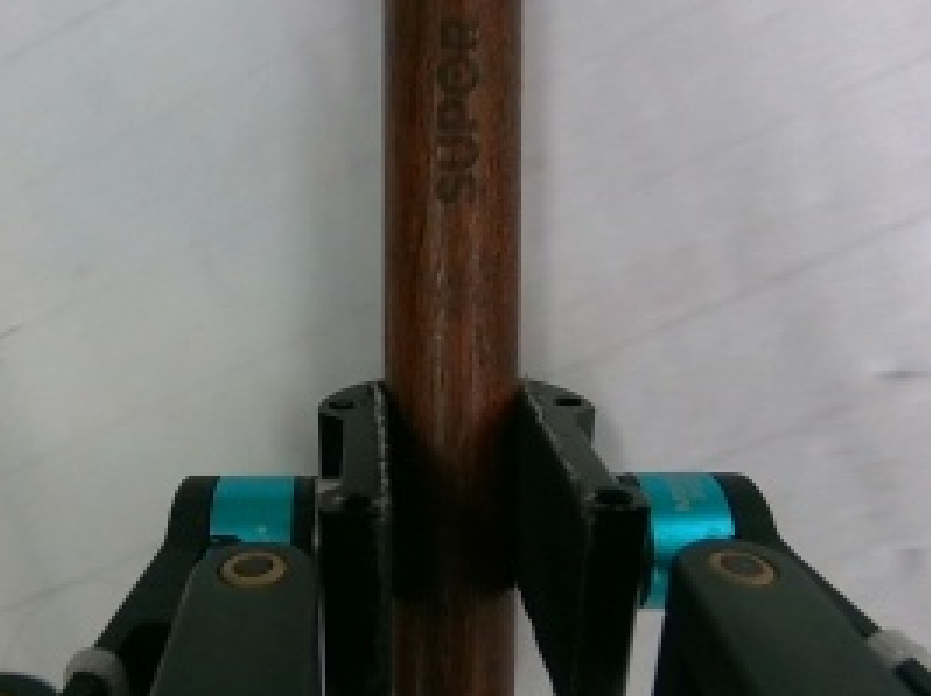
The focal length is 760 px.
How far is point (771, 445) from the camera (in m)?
0.106
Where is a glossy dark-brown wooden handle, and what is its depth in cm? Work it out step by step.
Pixel: (449, 36)
Edges: (386, 374), (516, 374)
Span in the image = 516 - 386 = 130 px
Physical span ≈ 1.5 cm
Depth = focal length * physical span / span in the image = 760 * 1.5 / 130 = 8.8 cm
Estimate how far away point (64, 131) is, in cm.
11.8
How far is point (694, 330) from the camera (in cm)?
10.7
